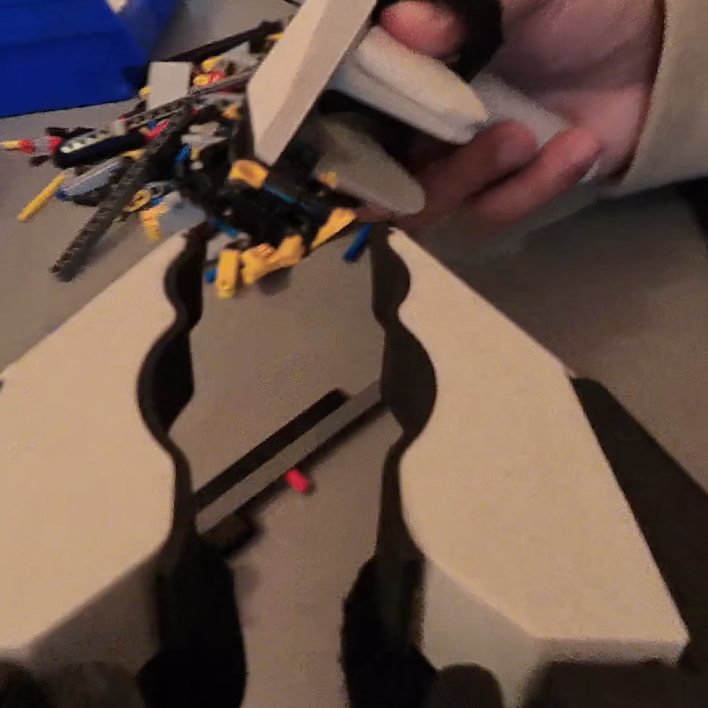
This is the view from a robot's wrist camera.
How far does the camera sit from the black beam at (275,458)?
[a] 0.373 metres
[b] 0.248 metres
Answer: b
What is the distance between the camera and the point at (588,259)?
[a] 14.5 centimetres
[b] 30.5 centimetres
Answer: b
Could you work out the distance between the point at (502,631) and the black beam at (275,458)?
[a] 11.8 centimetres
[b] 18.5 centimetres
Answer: b
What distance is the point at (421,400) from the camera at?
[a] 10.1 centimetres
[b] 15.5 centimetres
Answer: a
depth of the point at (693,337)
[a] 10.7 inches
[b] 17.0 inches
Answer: a
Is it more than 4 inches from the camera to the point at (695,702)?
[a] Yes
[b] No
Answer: b
